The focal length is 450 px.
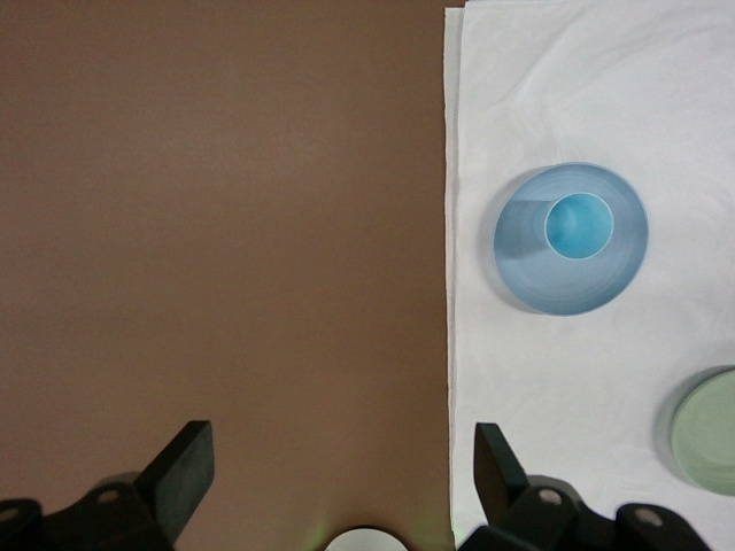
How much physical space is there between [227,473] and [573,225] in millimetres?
615

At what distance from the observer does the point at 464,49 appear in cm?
55.0

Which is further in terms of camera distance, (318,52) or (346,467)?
(346,467)

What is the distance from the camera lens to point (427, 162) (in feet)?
1.902

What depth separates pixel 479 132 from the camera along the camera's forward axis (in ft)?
1.867

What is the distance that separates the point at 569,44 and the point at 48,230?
0.732 meters

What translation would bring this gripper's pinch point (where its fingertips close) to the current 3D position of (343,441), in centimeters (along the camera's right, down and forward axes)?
(-3.0, 17.8, 49.7)

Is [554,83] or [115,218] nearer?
[554,83]

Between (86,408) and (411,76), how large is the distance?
26.32 inches

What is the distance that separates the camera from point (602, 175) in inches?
22.46

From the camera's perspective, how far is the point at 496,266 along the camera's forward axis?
60.1cm

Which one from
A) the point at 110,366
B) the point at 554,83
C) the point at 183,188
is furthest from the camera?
the point at 110,366

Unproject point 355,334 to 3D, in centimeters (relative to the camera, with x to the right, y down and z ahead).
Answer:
(-2.2, 7.6, 63.0)

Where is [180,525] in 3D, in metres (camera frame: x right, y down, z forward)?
(-0.054, 0.070, 0.126)

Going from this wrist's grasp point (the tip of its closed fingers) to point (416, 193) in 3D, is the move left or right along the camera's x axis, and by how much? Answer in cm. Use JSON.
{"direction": "right", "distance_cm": 7.0}

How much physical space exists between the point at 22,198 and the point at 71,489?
45.3cm

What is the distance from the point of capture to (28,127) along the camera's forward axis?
1.932 feet

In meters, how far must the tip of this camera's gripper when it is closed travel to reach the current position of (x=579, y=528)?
0.087

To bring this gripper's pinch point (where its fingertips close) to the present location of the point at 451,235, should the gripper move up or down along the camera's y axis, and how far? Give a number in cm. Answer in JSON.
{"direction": "up", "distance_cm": 12.2}

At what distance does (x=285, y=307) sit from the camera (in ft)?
2.054

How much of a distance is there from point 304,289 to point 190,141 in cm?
24.8

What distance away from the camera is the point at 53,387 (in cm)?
66.3

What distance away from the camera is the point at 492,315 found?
61.7 centimetres

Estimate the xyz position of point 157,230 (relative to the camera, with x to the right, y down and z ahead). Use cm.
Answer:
(-29.4, -6.9, 61.1)

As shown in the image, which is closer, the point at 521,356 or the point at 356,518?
the point at 521,356

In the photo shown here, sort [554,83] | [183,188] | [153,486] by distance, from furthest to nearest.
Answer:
[183,188] → [554,83] → [153,486]

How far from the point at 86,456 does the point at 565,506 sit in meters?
0.791
